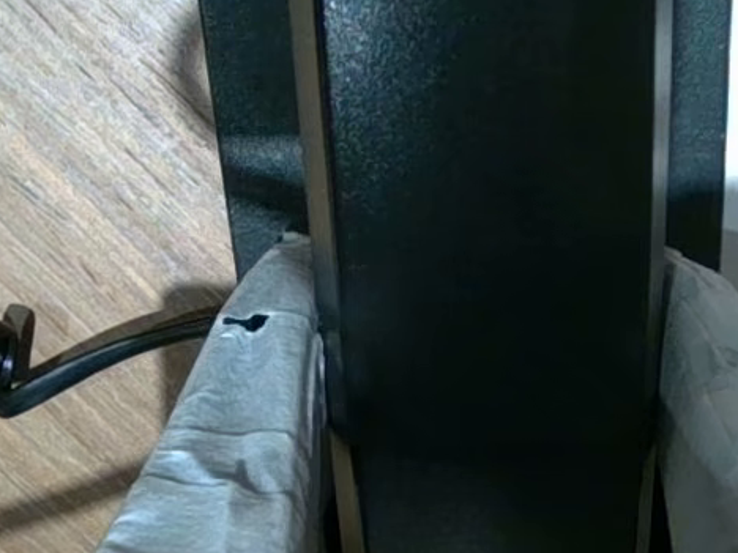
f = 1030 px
Please tell me the depth of the phone handset at pixel x=488, y=141 as seen from the camera. [mm]

116 millimeters

how far away is the surface at x=396, y=192 from the camera in this shot
[mm]

118 millimeters

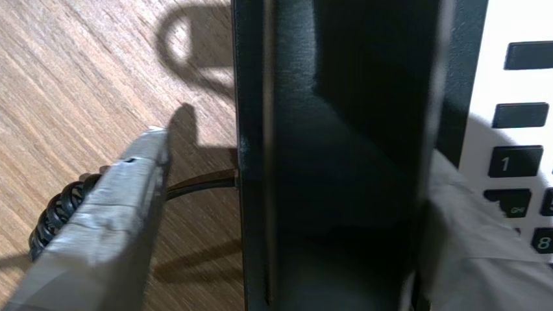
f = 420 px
Please tell me the depth of the surface at x=538, y=213 as seen from the camera. [mm]

135 millimeters

how far away is the surface at x=513, y=161 from the camera in this shot
[mm]

122 millimeters

